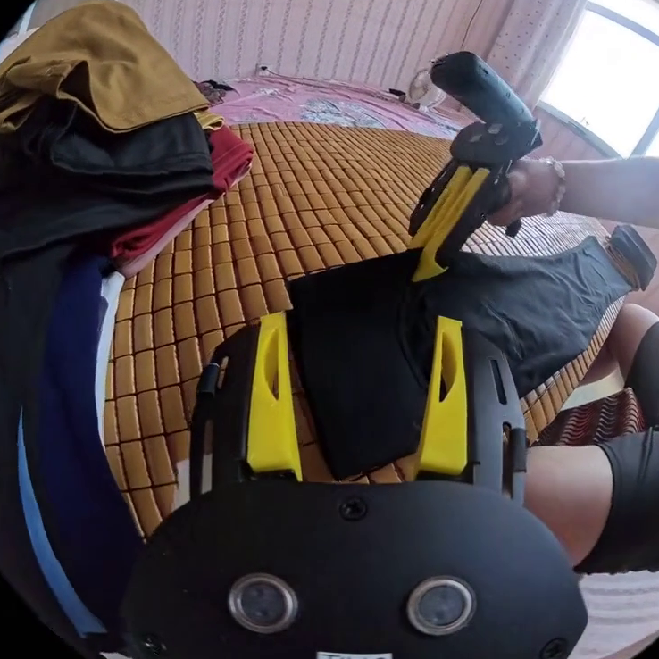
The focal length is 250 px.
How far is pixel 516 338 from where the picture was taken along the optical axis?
0.246 m

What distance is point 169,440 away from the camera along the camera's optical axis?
17.1 cm

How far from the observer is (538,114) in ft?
3.124

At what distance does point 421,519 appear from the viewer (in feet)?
0.145

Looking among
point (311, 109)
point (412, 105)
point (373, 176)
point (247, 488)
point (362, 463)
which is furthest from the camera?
point (412, 105)

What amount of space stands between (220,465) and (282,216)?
1.026 ft

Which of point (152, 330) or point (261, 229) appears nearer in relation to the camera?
point (152, 330)

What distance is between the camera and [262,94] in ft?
2.334

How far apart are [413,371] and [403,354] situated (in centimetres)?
1.8

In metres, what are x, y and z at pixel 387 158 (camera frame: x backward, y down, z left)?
(-0.474, -0.384, -0.120)

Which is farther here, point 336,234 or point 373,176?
point 373,176

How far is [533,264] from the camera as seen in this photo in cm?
33.7

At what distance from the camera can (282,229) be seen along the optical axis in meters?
0.296

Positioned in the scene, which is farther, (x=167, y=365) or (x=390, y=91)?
(x=390, y=91)

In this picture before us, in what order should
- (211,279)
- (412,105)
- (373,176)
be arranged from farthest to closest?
(412,105), (373,176), (211,279)

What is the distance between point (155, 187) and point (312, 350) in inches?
7.38

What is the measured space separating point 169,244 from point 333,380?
25.3 centimetres

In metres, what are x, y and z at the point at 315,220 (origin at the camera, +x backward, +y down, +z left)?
(-0.315, -0.144, 0.021)

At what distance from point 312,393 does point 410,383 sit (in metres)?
0.083

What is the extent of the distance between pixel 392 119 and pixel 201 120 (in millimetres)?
821

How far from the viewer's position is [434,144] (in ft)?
2.013

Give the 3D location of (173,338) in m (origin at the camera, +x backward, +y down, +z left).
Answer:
(-0.212, 0.011, 0.145)

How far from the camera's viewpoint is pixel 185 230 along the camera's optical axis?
0.920 feet
